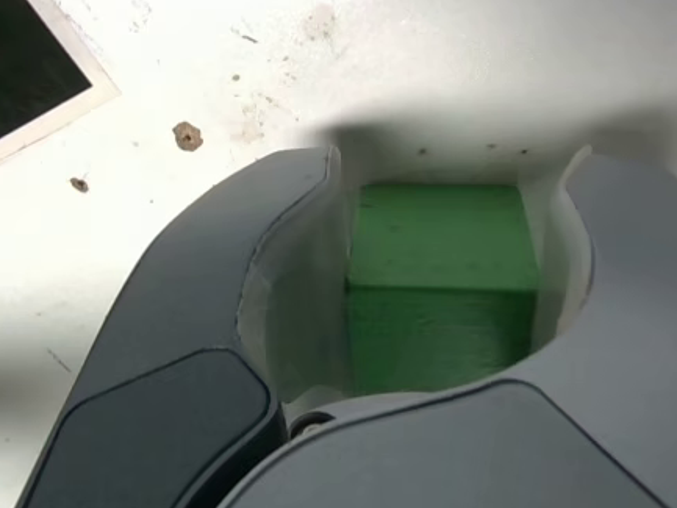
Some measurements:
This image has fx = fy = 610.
(1) Check if the spot at pixel x=379, y=102 is closer to camera than the green cube at x=443, y=280. Yes or no?
Solution: no
(2) depth of the spot at pixel x=85, y=164
Answer in mm. Leave out the unit.
Solution: 166
(3) Is the spot at pixel x=152, y=318 nearer to the camera than the spot at pixel x=482, y=122, or the other way round?
Solution: spot at pixel x=152, y=318
(4) what depth is the spot at pixel x=97, y=211 at
Answer in mm. Leave out the unit.
Solution: 176
(5) How much further from the lens than the spot at pixel x=108, y=141 is the spot at pixel x=13, y=372? Answer in mm. Leave out the unit.
Solution: 70
(6) How far is the green cube at x=443, y=280 from the spot at pixel x=108, y=141? Answer in mm. Leave out the unit.
Solution: 98
